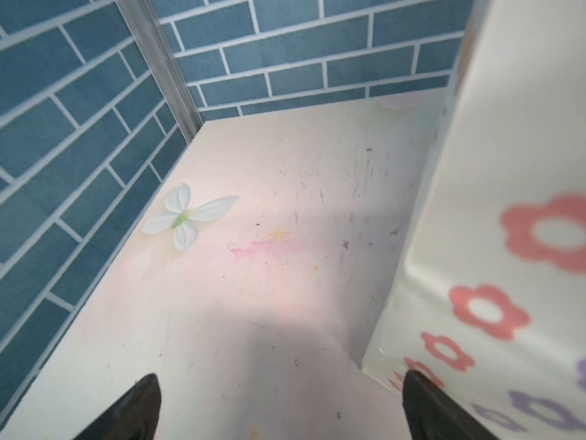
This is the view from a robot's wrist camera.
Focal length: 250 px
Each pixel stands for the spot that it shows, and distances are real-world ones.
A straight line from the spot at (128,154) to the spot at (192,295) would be 0.25 meters long.
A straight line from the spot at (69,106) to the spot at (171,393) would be 0.31 meters long.
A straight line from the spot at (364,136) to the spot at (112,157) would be 0.33 meters long.
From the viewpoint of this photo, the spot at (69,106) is 0.28 meters away.
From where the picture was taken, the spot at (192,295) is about 0.21 meters away.
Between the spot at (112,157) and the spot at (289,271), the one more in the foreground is the spot at (289,271).
